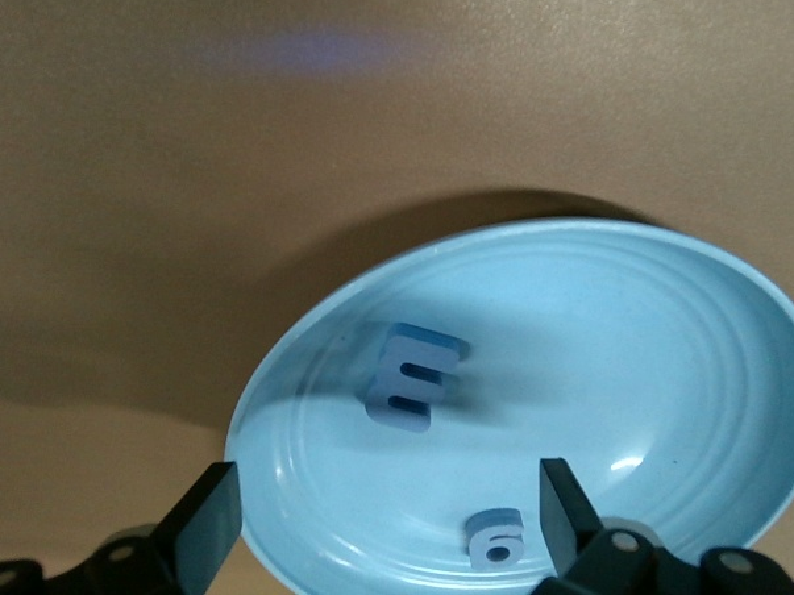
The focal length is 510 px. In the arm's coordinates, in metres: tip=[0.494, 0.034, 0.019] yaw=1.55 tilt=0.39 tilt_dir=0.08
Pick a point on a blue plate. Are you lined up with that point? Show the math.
Blue plate: at (685, 360)
Spot straight below the gripper: (390, 421)
Offset right in the picture ≈ 0.103 m
Offset up in the picture ≈ 0.022 m
Picture right, in the arm's axes = (cos(yaw), sin(yaw)) = (cos(1.55), sin(1.55)) = (0.021, 1.000)
Picture up, in the arm's axes = (-sin(yaw), cos(yaw)) = (-1.000, 0.021)
Move = offset right × picture right + offset up × picture up = 0.103 × (0.021, 1.000) + 0.022 × (-1.000, 0.021) = (-0.020, 0.103) m
New position = tip + move = (0.494, 0.034) + (-0.020, 0.103) = (0.474, 0.137) m
Length of the move = √((-0.020)² + 0.103²) = 0.105 m
Lined up (within 0.02 m)? 0.105 ≥ 0.02, so no
